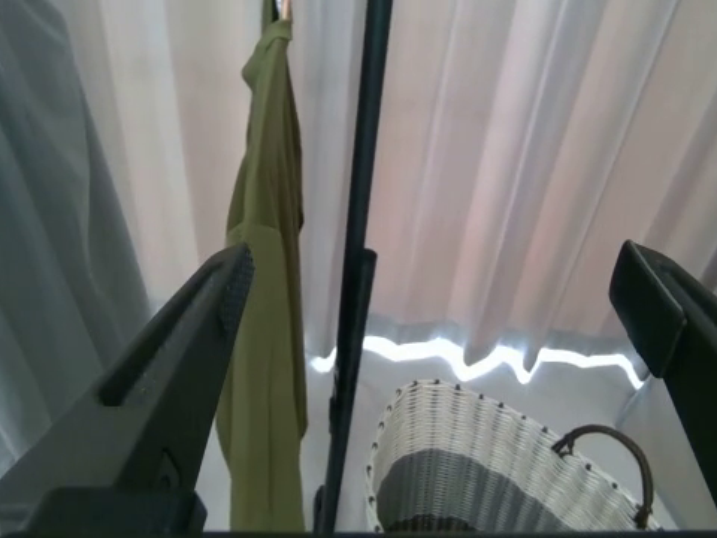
Q1. Along the viewing direction, how far away is the point at column 599, row 174? Roughly is fine. Tell me briefly.
A1. About 1132 millimetres.

Q2. Along the viewing direction, how far away is the point at column 628, row 419? Roughly is fine. Tell me briefly.
A2. About 1393 millimetres.

Q3. Along the viewing direction, how far away is the point at column 513, row 517? Roughly is fine. Tell me briefly.
A3. About 753 millimetres.

Q4. Along the viewing direction, how far away is the point at column 351, row 344? Roughly is fine. Tell me briefly.
A4. About 579 millimetres.

